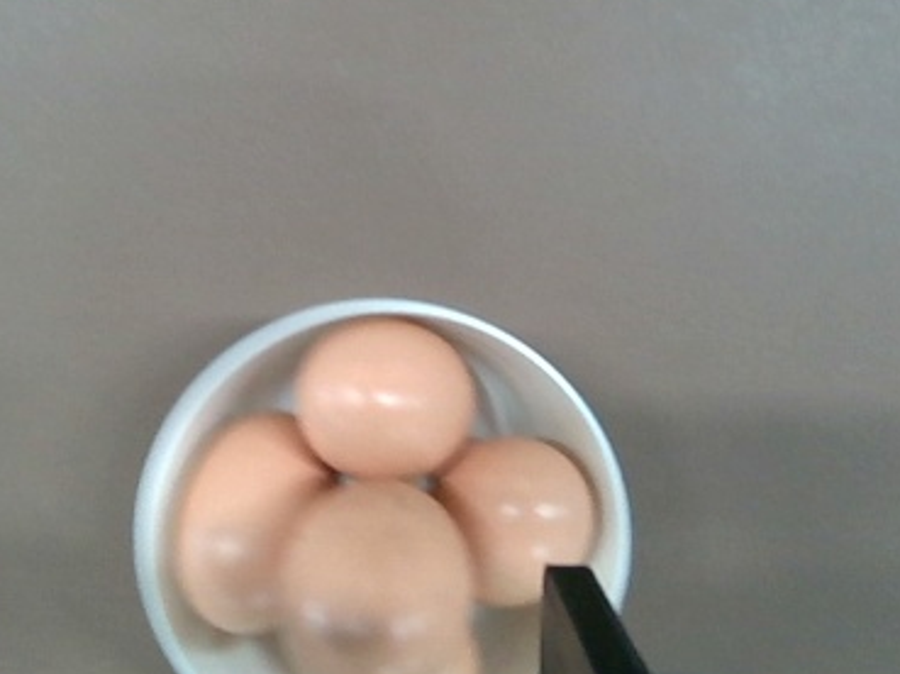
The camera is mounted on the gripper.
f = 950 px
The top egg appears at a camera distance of 222 mm.
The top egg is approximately 43 mm in width.
